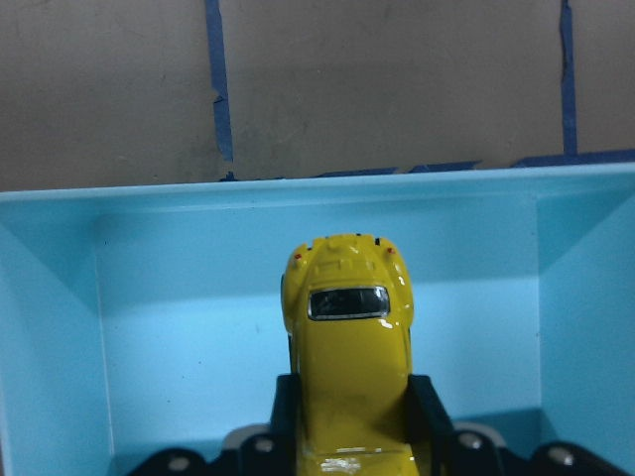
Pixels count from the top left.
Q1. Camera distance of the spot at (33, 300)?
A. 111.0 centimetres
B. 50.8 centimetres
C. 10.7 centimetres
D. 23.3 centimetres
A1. D. 23.3 centimetres

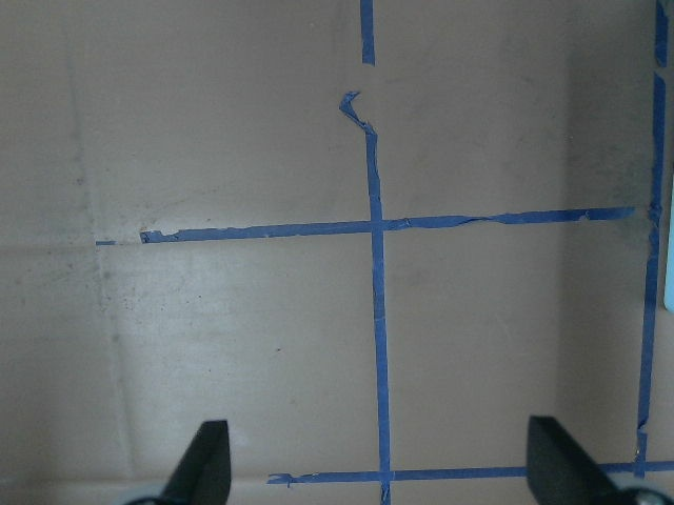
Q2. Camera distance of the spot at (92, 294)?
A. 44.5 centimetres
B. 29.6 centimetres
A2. A. 44.5 centimetres

